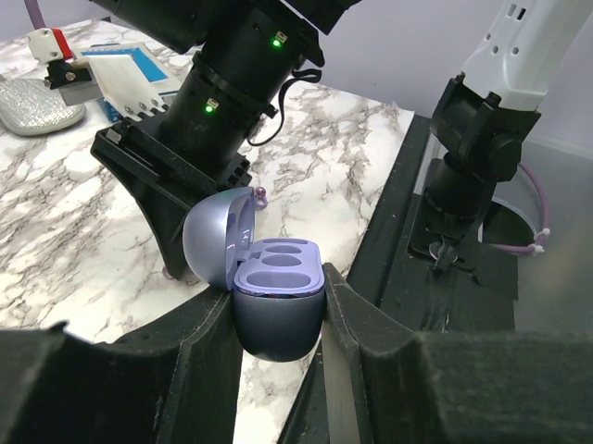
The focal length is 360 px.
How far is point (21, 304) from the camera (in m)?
0.285
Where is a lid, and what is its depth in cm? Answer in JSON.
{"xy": [219, 226], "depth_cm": 9.7}
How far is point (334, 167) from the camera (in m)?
0.478
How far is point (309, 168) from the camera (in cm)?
46.8
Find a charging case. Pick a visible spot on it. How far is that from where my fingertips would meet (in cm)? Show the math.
Where the fingertips would meet: at (283, 272), depth: about 14.9 cm
Charging case: at (274, 279), depth: about 10.7 cm
Forward = object depth - fingertip depth = 10.7 - 14.9 = -4.2 cm
Right of the fingertips: about -0.1 cm
Down from the fingertips: about -0.3 cm
Straight-line distance = sqrt(forward^2 + right^2 + down^2) = sqrt((-4.2)^2 + (-0.1)^2 + (-0.3)^2) = 4.2 cm
